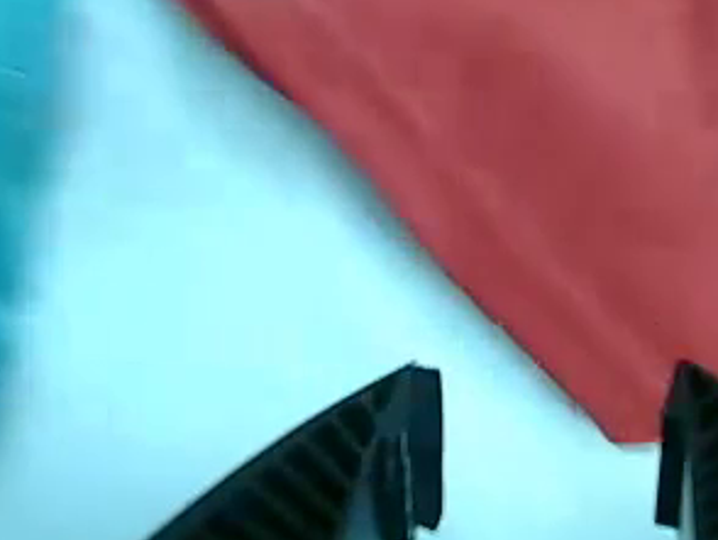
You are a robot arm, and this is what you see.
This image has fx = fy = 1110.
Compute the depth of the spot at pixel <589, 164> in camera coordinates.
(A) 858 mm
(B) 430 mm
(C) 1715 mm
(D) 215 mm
(D)
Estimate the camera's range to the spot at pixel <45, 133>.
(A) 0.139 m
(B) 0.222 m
(B)
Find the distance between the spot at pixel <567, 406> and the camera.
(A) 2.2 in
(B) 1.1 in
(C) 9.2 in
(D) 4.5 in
(C)
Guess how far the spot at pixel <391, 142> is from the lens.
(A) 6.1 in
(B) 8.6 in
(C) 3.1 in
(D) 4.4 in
(B)
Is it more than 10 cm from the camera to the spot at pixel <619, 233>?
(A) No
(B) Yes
(B)
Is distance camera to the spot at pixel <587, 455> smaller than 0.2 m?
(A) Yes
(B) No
(B)
